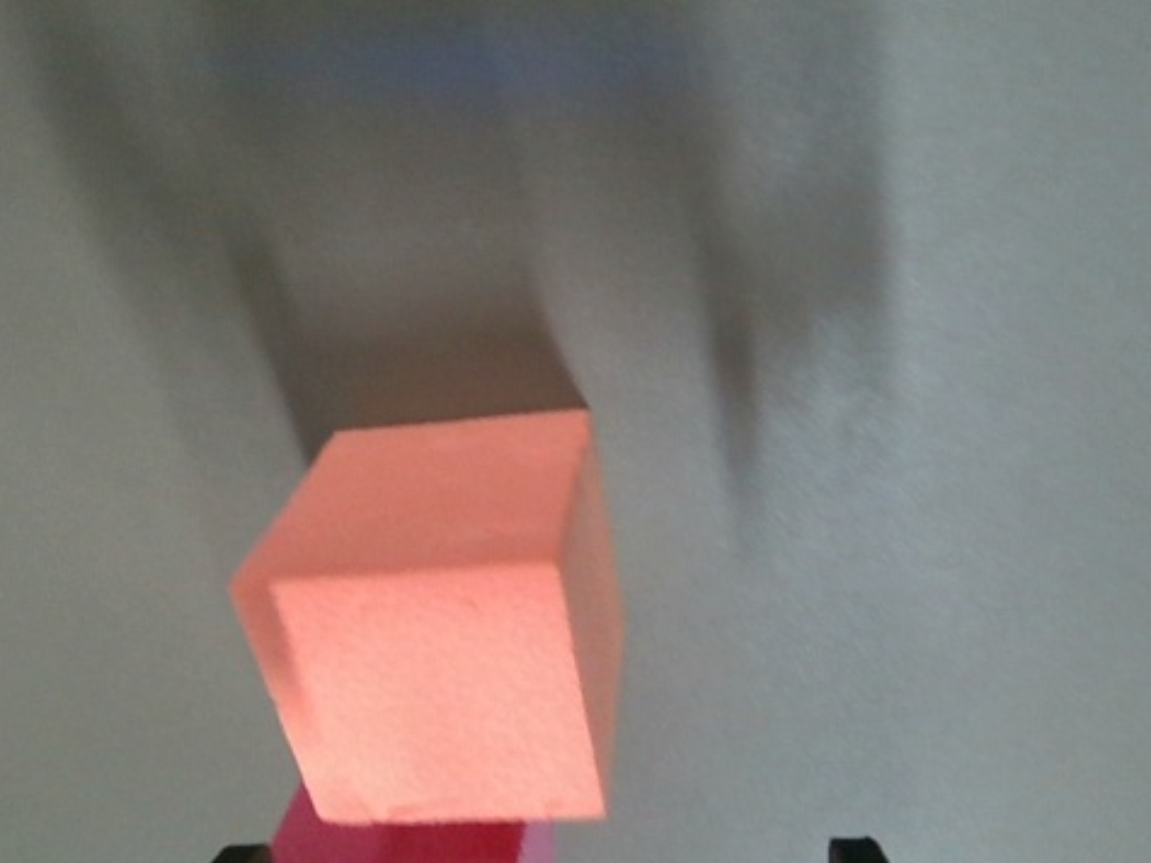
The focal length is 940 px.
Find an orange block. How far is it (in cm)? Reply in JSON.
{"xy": [430, 604], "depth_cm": 15.9}
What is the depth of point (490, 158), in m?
0.18
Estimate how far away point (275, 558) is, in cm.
16.6
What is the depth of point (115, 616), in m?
0.25
